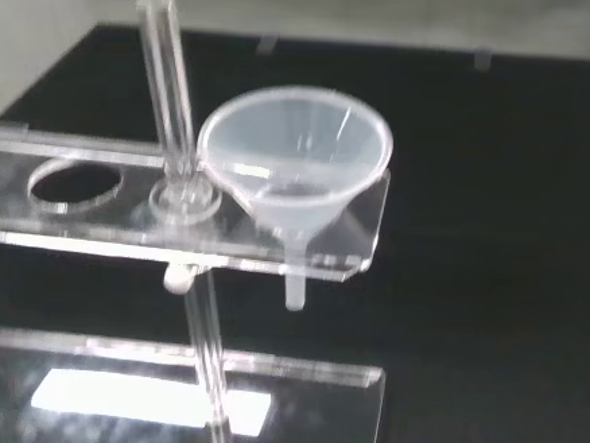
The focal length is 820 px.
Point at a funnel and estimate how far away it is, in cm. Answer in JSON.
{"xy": [292, 151], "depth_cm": 40.8}
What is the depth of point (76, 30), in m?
1.403
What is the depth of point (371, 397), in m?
0.521
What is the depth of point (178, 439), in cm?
49.6
